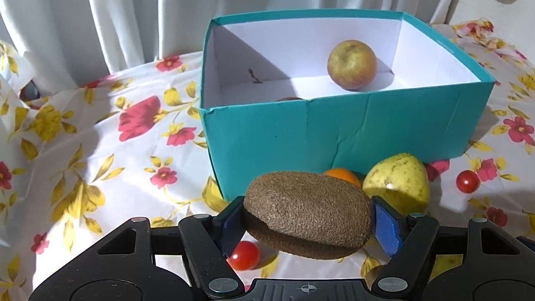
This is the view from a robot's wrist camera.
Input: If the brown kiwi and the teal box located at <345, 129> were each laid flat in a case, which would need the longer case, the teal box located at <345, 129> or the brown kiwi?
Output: The teal box
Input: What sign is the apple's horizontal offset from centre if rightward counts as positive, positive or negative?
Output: Positive
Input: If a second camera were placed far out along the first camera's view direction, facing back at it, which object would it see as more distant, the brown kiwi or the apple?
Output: The brown kiwi
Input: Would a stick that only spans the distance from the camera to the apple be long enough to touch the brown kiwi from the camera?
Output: Yes
